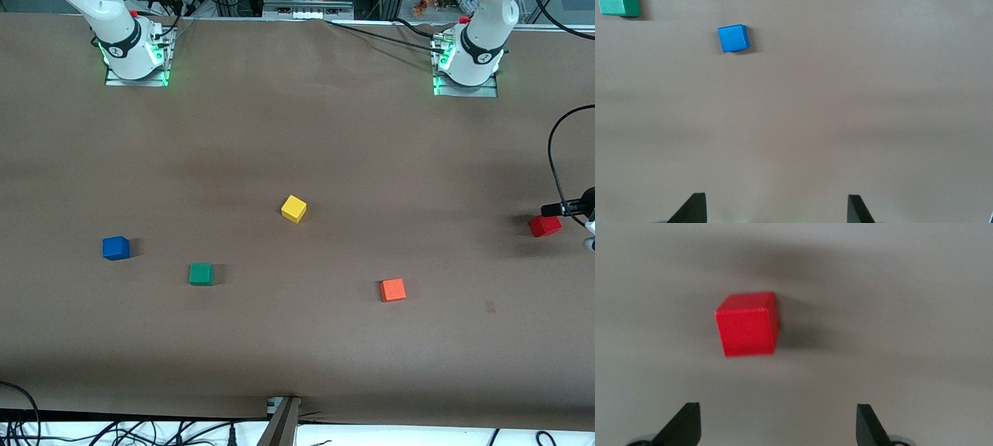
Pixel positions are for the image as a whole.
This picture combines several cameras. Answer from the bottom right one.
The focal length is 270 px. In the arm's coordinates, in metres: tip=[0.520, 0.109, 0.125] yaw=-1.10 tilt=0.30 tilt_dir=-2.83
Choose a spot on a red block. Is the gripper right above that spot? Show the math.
Red block: pixel (747, 324)
Going straight down, the gripper lands at: (792, 320)
Gap right in the image ~ -0.037 m
Gap up in the image ~ 0.018 m
Image right, in the arm's axes = (cos(yaw), sin(yaw)) = (cos(-1.10), sin(-1.10)) = (0.454, -0.891)
Image up, in the arm's axes = (-sin(yaw), cos(yaw)) = (0.891, 0.454)
Move = gap right * image right + gap up * image up = -0.037 * (0.454, -0.891) + 0.018 * (0.891, 0.454) = (-0.001, 0.041) m
Target = tip + move = (0.520, 0.109) + (-0.001, 0.041) = (0.519, 0.150) m
Length of the move = sqrt((-0.001)**2 + 0.041**2) = 0.041 m
Lined up (within 0.02 m)? 0.041 >= 0.02, so no
